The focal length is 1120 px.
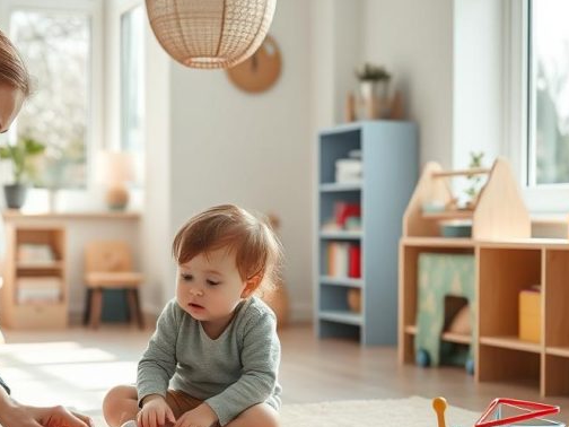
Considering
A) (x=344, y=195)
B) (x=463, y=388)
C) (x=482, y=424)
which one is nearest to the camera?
(x=482, y=424)

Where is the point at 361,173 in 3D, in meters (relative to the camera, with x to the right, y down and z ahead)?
(0.37, -0.19, 5.39)

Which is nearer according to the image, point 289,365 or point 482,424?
point 482,424

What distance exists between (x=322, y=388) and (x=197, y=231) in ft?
4.76

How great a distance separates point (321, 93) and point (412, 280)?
1687mm

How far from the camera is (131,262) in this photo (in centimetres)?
670

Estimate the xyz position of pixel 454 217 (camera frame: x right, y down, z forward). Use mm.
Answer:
(684, 18, 4613)

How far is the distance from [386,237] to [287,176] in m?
1.10

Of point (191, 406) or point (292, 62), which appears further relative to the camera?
point (292, 62)

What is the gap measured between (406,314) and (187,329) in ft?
7.52

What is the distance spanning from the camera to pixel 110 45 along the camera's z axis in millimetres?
6966

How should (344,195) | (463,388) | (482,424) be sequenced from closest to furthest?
(482,424) < (463,388) < (344,195)

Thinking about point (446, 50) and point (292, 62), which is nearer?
point (446, 50)

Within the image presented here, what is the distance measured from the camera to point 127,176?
21.2 ft

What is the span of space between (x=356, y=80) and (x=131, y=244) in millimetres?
1779

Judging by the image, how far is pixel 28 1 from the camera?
674 centimetres

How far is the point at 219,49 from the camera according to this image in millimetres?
3943

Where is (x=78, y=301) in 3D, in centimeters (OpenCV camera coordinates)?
(-125, 53, 667)

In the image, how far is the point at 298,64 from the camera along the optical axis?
6.21 m

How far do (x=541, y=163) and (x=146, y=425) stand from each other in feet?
9.91

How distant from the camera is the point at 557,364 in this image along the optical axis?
382 cm

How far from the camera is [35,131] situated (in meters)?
6.84

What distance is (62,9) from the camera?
688 centimetres
